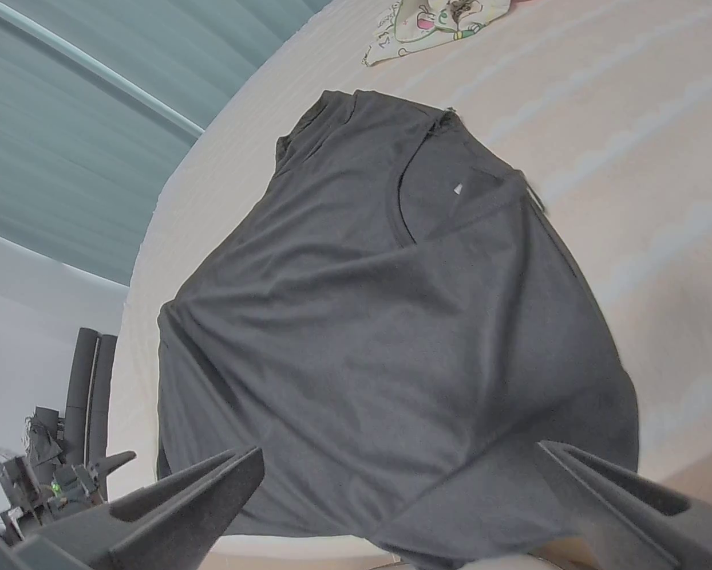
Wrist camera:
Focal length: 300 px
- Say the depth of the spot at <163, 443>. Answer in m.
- Approximately 0.391 m.
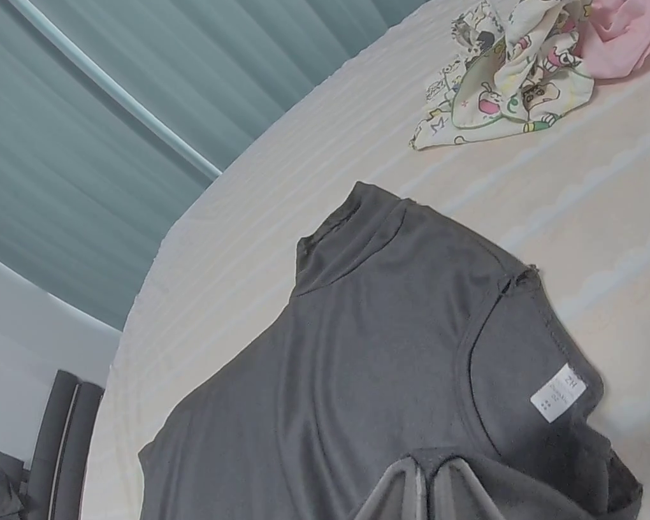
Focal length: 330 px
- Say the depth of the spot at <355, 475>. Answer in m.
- Approximately 0.210 m.
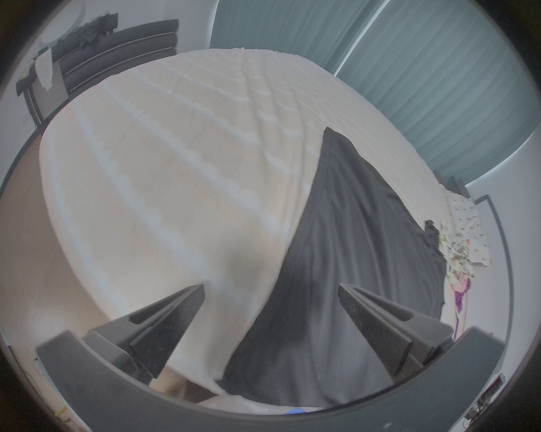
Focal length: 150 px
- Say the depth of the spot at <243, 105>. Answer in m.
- Approximately 0.214 m.
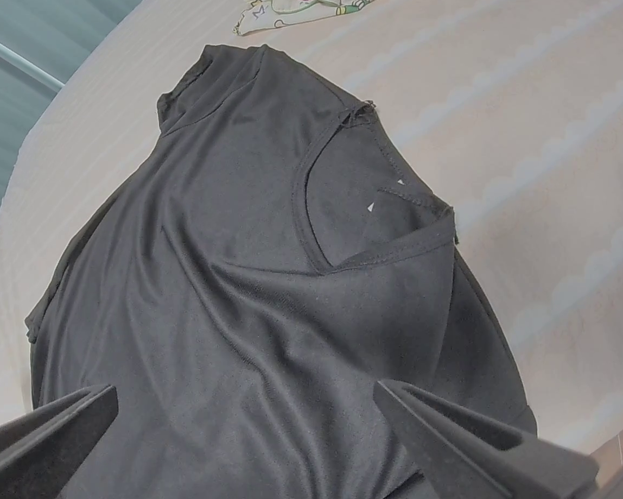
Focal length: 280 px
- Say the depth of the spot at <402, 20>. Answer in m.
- Approximately 0.243 m.
